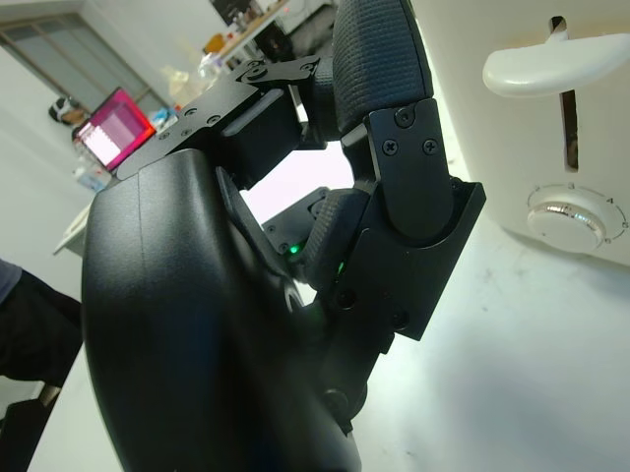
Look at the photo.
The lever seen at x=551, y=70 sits 3 in from the camera.
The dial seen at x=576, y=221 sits 5 in from the camera.
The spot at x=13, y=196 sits 84 in from the camera.
